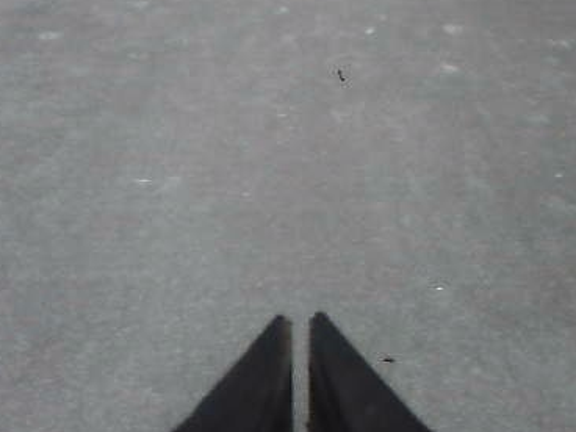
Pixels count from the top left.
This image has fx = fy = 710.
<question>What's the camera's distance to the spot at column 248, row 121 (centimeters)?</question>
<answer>42.1</answer>
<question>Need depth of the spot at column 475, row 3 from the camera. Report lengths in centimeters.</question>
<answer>58.0</answer>
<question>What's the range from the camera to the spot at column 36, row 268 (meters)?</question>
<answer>0.316</answer>
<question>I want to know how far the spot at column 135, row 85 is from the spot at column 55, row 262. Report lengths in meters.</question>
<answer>0.174</answer>
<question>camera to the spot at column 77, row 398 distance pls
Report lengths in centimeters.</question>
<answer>26.0</answer>
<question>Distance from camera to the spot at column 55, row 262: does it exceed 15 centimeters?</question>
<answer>Yes</answer>
